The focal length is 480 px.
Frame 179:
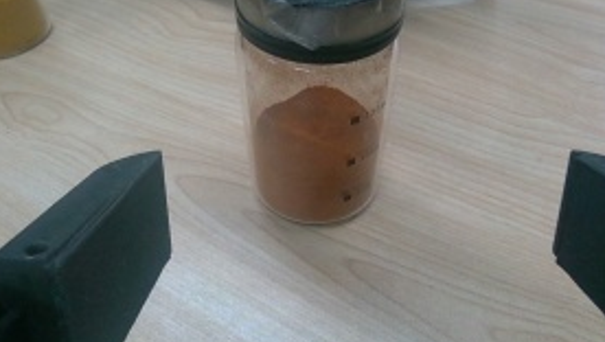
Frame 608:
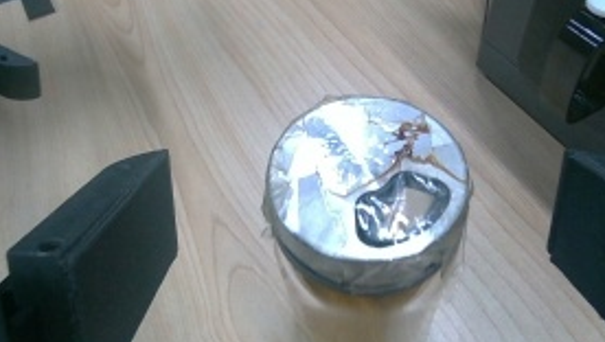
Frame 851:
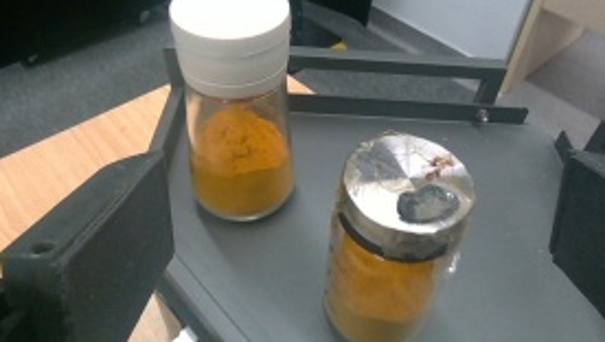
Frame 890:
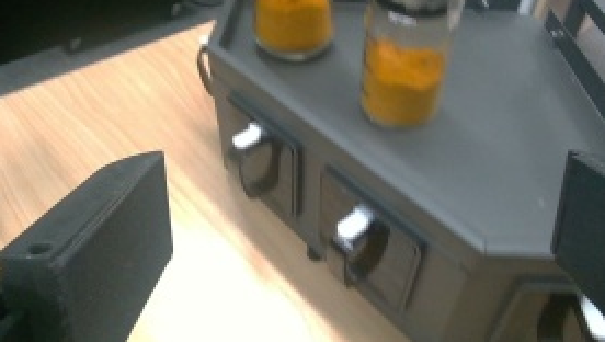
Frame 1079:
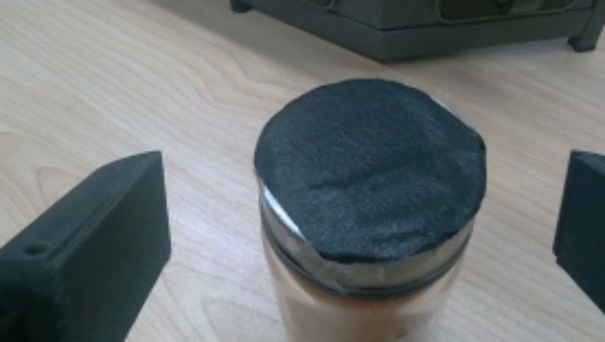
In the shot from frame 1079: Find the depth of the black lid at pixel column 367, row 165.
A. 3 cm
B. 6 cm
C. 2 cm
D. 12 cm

D

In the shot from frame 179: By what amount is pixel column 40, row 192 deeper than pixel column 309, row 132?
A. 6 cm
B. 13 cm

A

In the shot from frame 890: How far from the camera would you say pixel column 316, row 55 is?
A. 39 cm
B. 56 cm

A

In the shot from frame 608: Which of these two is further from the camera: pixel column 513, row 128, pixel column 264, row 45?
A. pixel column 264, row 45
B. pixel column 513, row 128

A

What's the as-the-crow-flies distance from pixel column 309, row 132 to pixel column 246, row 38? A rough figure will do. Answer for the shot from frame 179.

4 cm

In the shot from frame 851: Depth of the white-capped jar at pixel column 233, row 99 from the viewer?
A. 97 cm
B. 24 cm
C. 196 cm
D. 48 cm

B

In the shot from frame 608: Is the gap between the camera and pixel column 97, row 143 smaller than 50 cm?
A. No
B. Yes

B

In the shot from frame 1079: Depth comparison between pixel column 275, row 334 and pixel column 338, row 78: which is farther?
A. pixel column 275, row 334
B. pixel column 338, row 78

B

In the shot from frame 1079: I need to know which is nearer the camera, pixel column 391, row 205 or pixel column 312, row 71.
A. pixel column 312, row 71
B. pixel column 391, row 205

B

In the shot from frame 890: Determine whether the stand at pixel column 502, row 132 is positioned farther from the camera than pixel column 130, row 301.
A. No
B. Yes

B

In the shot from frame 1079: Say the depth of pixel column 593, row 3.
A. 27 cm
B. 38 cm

A

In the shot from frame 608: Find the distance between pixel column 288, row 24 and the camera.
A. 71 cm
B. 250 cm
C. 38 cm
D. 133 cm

C

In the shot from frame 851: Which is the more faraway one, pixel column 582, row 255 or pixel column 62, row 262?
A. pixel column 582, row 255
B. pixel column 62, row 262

A

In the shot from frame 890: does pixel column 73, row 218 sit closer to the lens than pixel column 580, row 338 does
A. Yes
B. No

A

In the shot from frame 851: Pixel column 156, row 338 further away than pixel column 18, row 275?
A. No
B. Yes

B

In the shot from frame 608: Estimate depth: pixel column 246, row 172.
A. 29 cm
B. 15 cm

A

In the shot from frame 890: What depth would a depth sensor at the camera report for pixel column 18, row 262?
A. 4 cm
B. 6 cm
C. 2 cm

B

